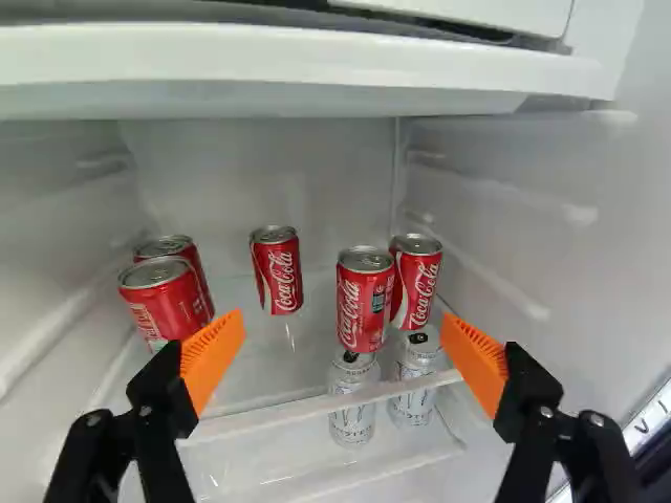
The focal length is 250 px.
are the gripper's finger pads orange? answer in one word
yes
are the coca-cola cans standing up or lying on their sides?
they're all standing upright.
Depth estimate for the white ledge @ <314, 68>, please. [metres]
0.095 m
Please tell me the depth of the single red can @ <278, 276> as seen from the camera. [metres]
0.294 m
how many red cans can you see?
five red cans
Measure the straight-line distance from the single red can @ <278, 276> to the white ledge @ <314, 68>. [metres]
0.229 m
